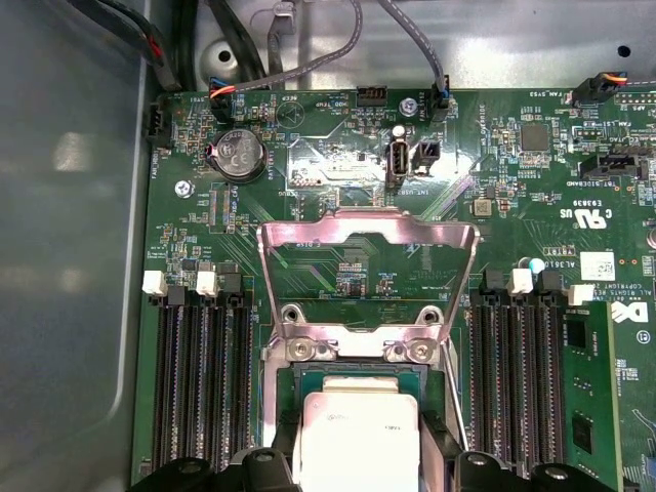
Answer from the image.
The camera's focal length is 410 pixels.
The camera sees the green motherboard @ x=309, y=144 at a depth of 6.7 inches.
Pixel x=245, y=280 lies at roughly 6.5 inches from the camera.
A string stretched from pixel x=245, y=280 to the green motherboard @ x=309, y=144 would measure 2.5 inches.
